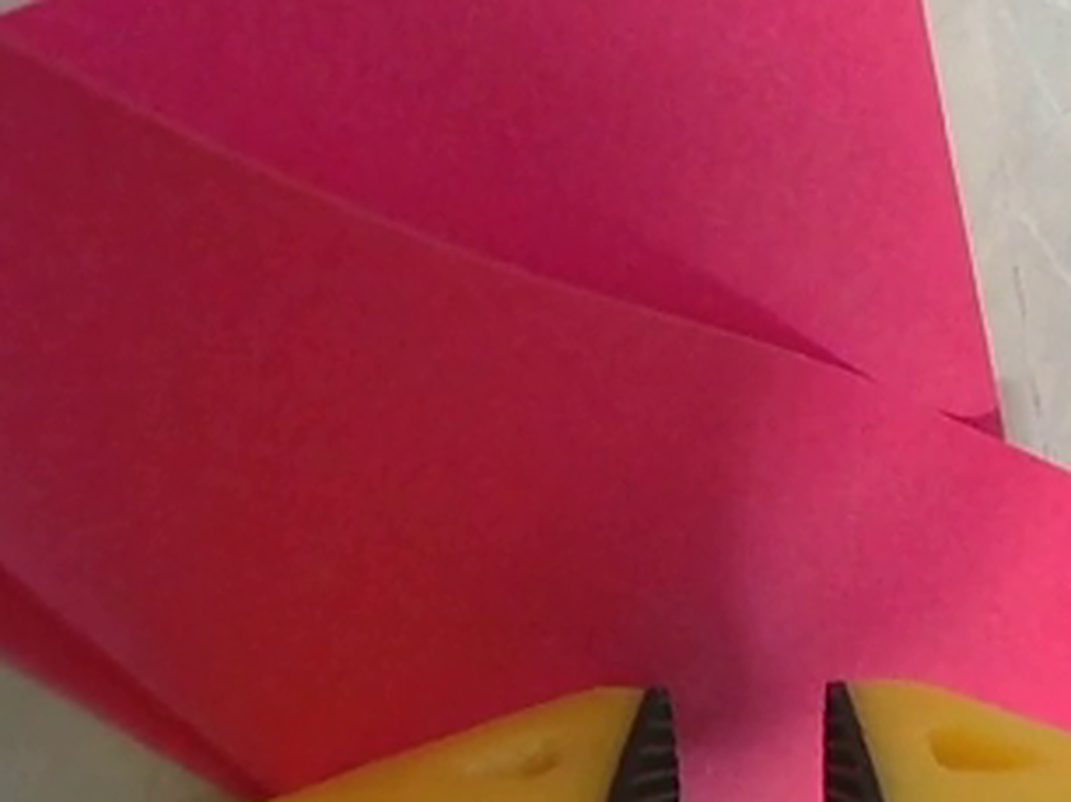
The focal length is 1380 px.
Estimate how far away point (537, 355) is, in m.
0.080
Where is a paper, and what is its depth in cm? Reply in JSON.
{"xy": [372, 488], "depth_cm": 7.5}
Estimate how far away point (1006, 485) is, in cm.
11.1
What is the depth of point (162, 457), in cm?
6.7
